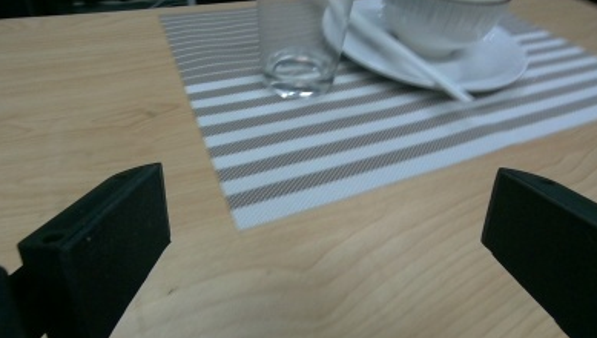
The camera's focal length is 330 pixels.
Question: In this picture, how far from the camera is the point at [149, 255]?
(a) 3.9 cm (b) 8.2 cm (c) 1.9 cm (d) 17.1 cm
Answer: (b)

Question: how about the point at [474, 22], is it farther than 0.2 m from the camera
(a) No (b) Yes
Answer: (b)

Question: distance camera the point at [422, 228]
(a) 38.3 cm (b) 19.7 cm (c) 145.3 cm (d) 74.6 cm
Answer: (b)

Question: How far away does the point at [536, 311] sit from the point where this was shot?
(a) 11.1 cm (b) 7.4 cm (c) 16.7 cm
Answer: (c)

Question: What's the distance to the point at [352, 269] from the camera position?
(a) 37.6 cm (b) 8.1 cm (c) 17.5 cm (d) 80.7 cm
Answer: (c)

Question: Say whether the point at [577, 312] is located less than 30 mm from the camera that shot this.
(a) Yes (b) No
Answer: (b)

